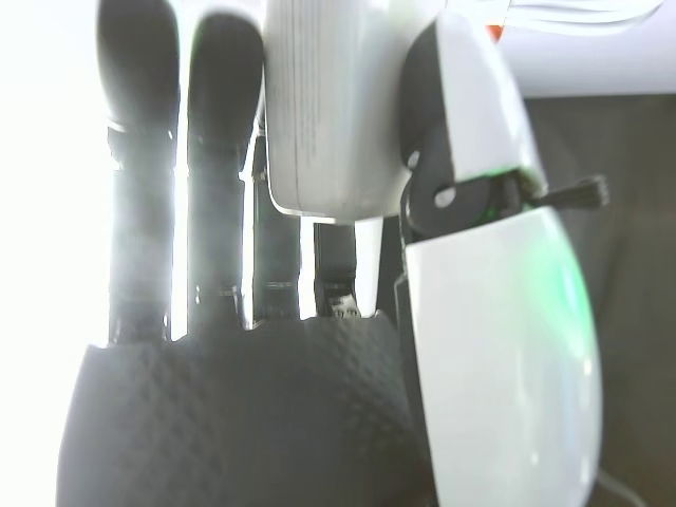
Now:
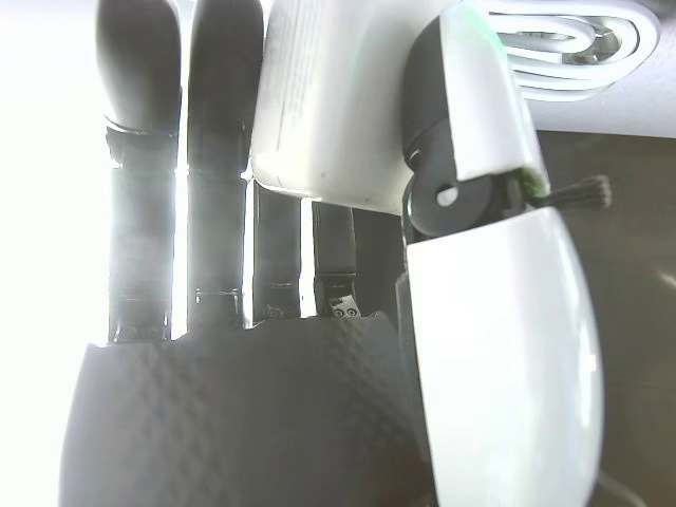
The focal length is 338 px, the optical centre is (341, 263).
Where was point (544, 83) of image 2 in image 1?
[582, 18]
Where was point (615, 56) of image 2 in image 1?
out of view
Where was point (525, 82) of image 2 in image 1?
[564, 19]
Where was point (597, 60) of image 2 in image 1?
out of view
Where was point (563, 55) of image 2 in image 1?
out of view
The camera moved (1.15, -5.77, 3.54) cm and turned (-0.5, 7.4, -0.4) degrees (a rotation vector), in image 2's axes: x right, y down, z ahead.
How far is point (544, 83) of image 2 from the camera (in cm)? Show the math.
Match in image 1: (582, 18)
Lens distortion: too large to triangulate
Depth ≈ 19.9 cm
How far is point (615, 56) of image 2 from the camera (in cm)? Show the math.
Match in image 1: out of view, so can't triangulate
Depth ≈ 18.1 cm
